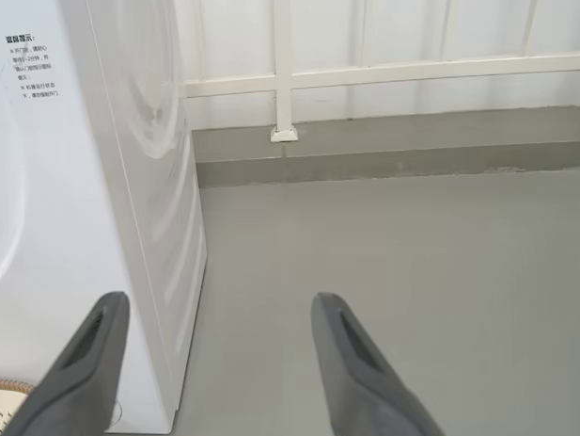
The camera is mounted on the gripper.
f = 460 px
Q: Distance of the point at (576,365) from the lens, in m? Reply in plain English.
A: 0.66 m or so.
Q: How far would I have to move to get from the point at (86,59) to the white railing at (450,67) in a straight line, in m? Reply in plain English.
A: They're about 1.03 m apart.
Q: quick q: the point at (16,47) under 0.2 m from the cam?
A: Nope
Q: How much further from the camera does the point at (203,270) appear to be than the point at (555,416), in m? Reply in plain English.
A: 0.23 m farther.
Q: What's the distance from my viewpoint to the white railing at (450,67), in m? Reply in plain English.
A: It's roughly 1.18 m from the lens.
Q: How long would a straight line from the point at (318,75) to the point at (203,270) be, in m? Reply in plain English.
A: Straight line: 0.60 m.
